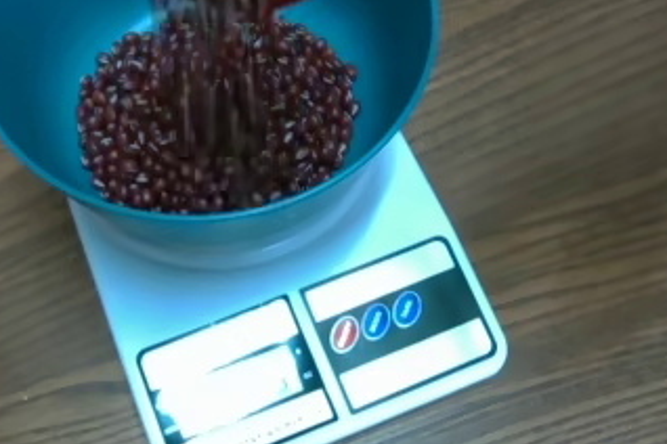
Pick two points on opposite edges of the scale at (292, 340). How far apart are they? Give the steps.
Real span ≈ 15.0 cm
Edges: (120, 355), (455, 238)
Apparent span = √((455 − 120)² + (355 − 238)²) = 355 px
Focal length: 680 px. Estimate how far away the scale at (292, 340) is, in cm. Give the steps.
Depth = focal length × real span ÷ apparent span = 680 × 15.0 ÷ 355 = 28.7 cm
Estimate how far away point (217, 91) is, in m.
0.29
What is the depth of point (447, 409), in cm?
29.0
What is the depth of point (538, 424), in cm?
28.7
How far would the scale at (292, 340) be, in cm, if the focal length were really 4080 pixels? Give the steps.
Depth = focal length × real span ÷ apparent span = 4080 × 15.0 ÷ 355 = 172.4 cm
